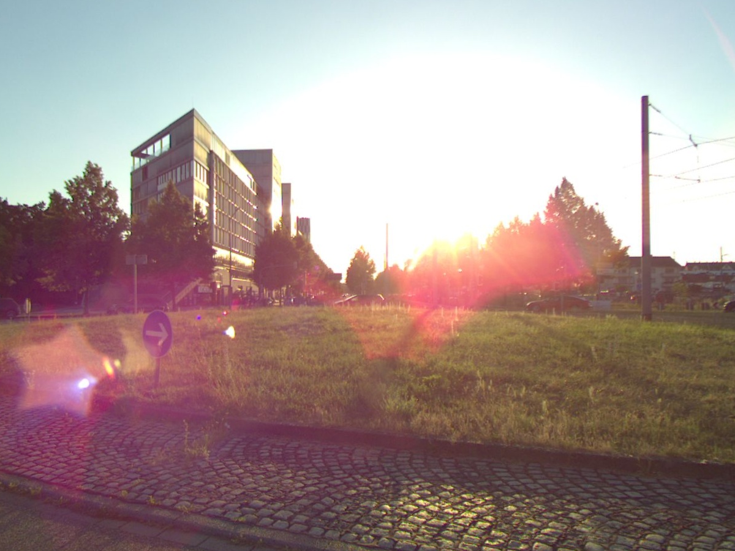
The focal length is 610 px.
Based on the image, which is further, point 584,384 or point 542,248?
point 542,248

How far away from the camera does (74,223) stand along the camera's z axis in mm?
48708

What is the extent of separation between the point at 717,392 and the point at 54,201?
53725mm

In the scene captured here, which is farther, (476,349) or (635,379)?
(476,349)

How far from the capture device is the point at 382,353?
9.54m

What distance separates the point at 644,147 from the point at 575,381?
1994 centimetres

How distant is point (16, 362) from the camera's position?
9.05 m

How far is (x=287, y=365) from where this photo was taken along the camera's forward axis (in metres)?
8.99

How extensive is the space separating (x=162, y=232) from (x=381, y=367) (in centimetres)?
5203

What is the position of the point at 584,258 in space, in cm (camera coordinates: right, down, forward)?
(2458, -192, 7529)

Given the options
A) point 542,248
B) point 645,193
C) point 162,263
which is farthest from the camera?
point 542,248

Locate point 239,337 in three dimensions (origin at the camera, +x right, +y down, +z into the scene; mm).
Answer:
(-3106, 1465, 14548)

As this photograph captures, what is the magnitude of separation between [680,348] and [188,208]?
5238 cm

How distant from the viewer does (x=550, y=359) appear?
33.6ft

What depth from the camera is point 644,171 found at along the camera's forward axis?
25.2m

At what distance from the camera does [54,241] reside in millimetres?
47813

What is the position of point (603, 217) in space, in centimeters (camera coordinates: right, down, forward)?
(2614, -645, 7393)

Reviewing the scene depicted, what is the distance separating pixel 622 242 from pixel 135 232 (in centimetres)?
5421

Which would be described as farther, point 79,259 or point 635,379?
point 79,259

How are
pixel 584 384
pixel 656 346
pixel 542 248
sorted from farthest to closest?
pixel 542 248 → pixel 656 346 → pixel 584 384

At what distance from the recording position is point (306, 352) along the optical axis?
10.8 m

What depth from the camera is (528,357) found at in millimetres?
9876

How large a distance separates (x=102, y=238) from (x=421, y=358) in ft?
160
